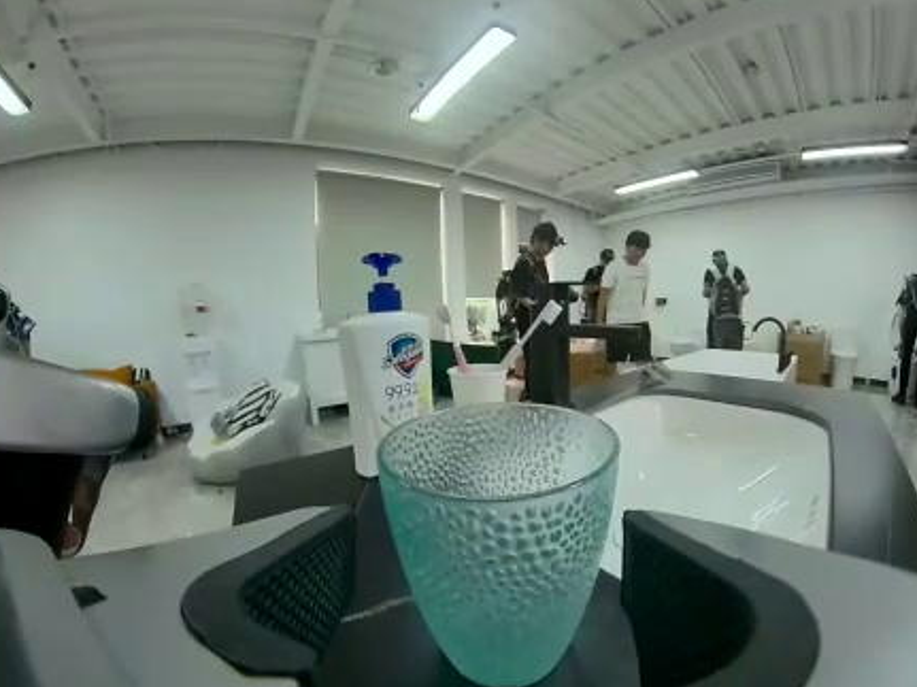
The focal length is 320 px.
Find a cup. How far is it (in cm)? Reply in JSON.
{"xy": [486, 383], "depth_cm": 33.7}
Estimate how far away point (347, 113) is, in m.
2.466
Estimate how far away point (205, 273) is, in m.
2.361
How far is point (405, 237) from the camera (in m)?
3.514
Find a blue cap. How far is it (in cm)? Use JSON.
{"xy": [386, 300], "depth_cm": 26.6}
